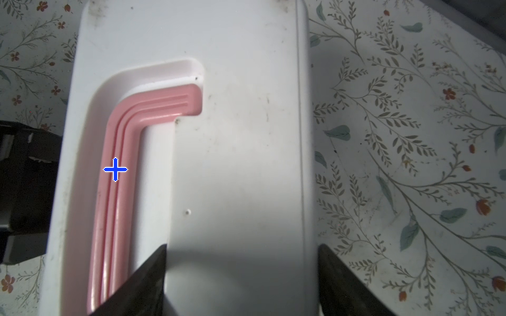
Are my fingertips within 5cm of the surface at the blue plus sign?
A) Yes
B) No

B

